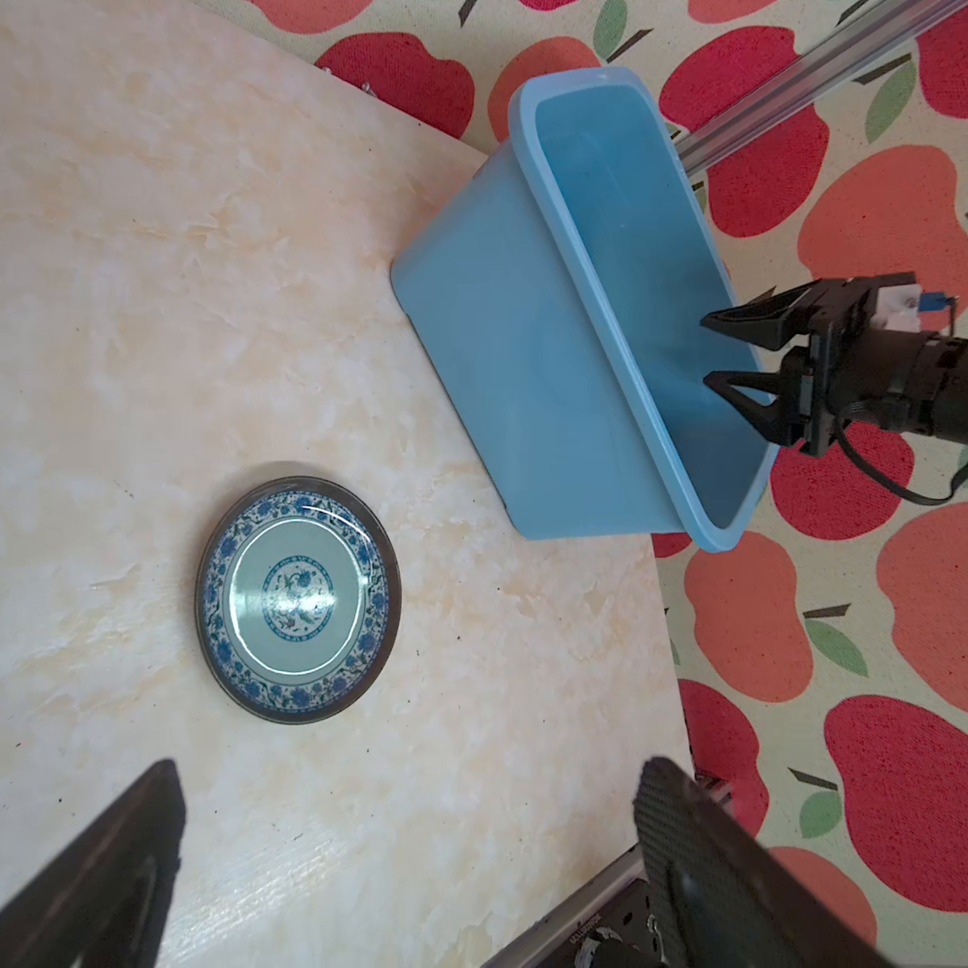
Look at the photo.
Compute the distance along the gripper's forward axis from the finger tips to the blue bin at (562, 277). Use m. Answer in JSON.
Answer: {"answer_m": 0.32}
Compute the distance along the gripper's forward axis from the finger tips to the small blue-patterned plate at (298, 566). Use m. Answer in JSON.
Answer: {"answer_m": 0.25}
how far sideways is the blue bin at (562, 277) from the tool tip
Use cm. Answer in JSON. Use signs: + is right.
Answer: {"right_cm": 10}
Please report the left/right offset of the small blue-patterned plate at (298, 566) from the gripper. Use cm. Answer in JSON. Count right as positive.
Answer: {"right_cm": -8}
